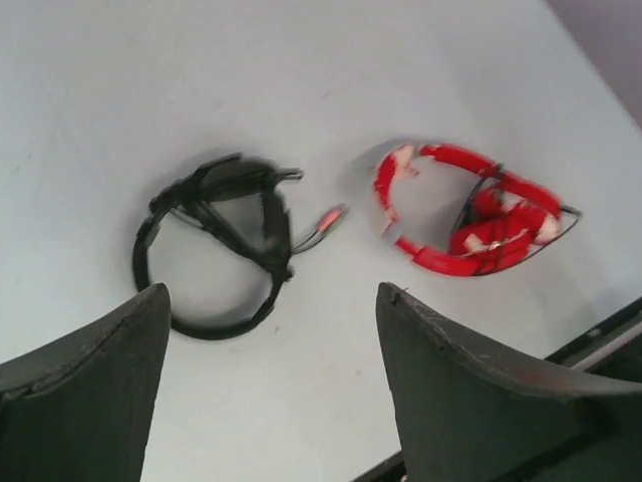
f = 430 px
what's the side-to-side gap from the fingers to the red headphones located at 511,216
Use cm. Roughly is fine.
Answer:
right: 24
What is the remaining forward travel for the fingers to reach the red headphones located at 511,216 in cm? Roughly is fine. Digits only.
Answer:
21
